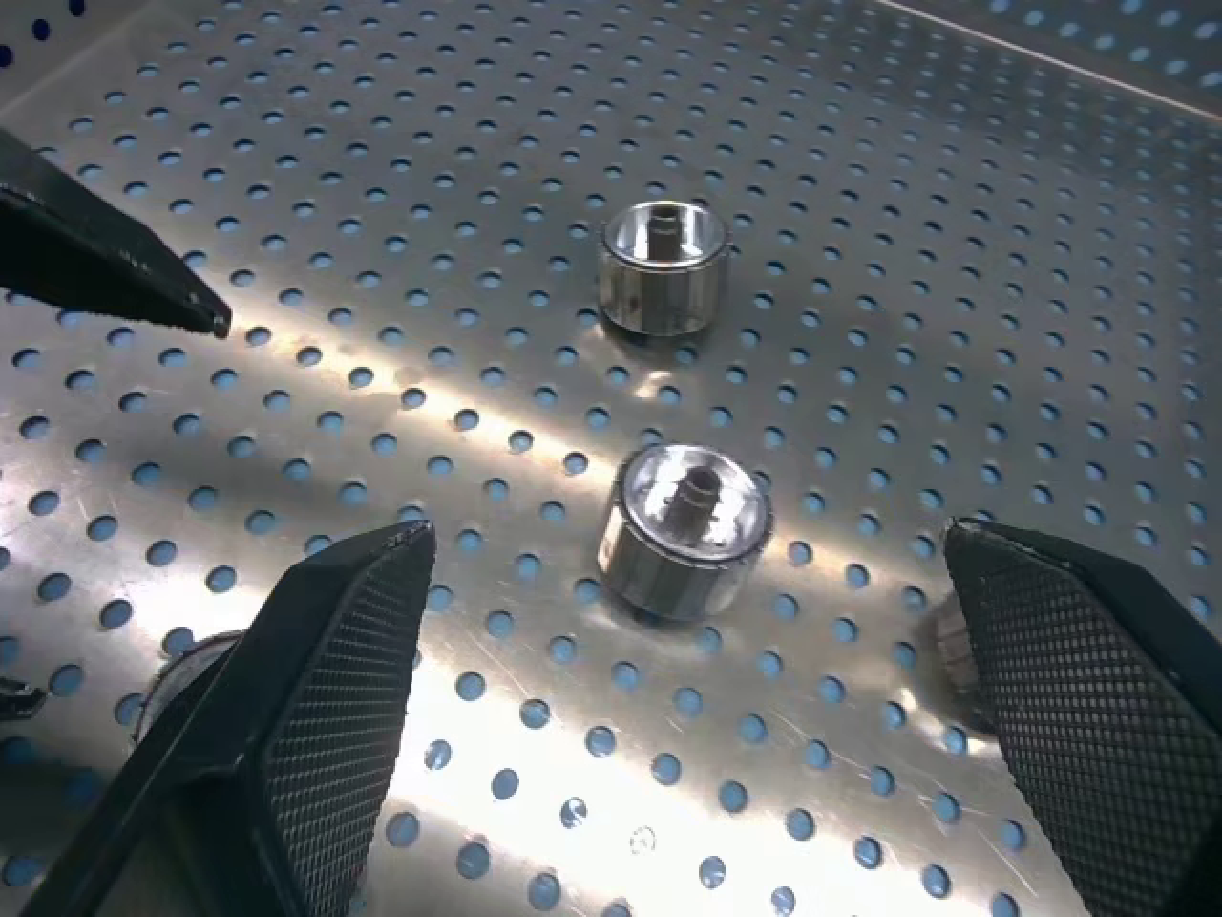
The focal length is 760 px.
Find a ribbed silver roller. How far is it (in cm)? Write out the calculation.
Pixel: (690, 516)
Opposite edges: (641, 609), (719, 453)
Span in the image = √((719 − 641)² + (609 − 453)²) = 174 px
True span ≈ 4.1 cm
Depth = focal length × true span ÷ span in the image = 760 × 4.1 ÷ 174 = 17.9 cm
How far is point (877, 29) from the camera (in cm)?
33.8
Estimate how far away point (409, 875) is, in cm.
15.0
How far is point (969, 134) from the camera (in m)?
0.308
